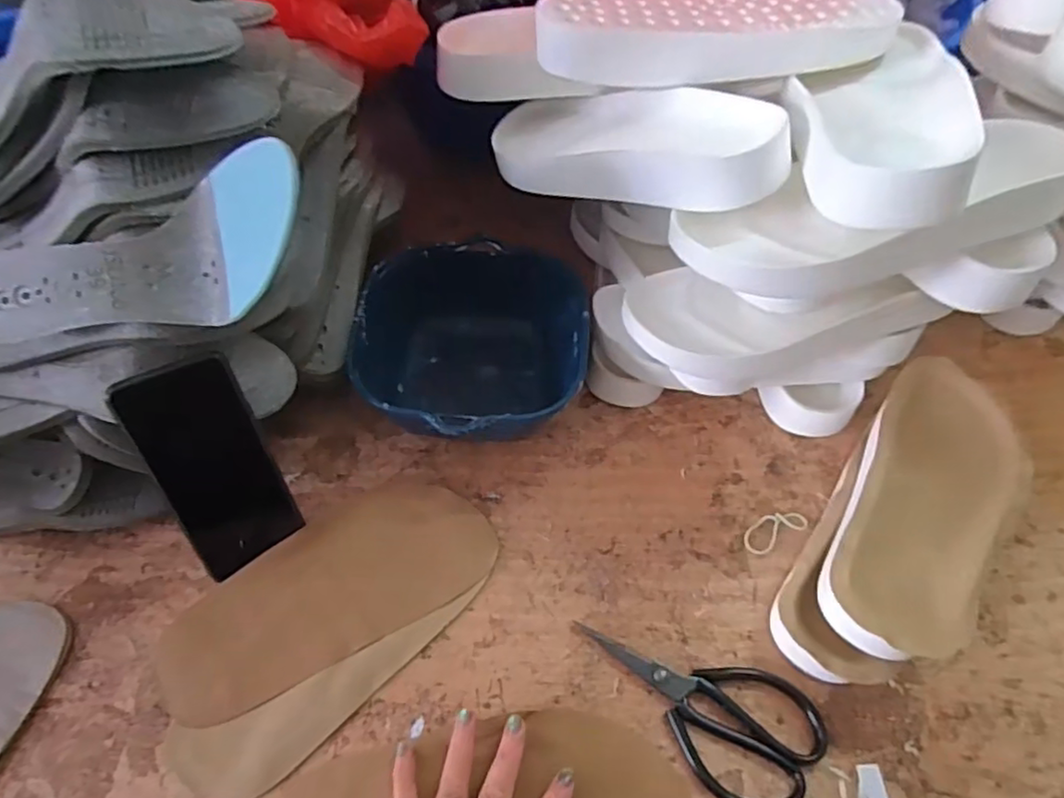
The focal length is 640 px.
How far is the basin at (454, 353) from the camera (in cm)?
54.4
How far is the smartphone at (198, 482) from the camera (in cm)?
44.9
